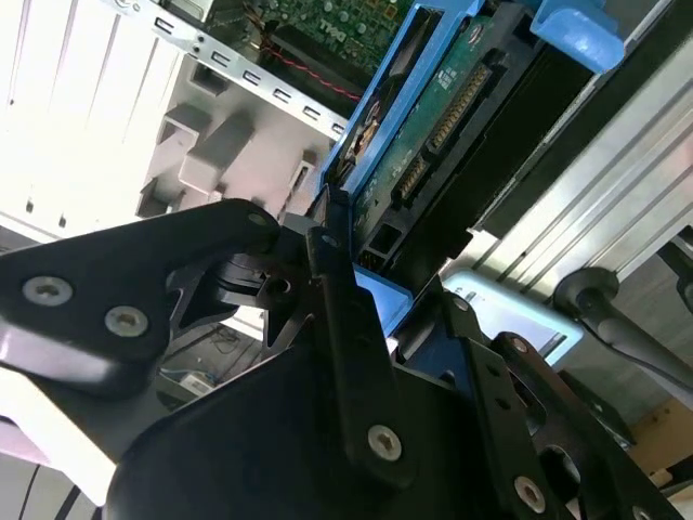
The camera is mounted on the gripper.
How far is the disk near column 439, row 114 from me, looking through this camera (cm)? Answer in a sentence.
From the viewpoint of this photo, the disk near column 439, row 114 is 11.6 centimeters away.

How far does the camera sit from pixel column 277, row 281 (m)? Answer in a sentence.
Seen from the camera, pixel column 277, row 281 lies at a depth of 0.110 meters.

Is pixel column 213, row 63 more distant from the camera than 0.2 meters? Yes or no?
yes

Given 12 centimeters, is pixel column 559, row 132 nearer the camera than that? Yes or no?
no

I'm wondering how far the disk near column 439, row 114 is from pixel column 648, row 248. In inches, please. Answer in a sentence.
The distance from pixel column 648, row 248 to the disk near column 439, row 114 is 21.6 inches.

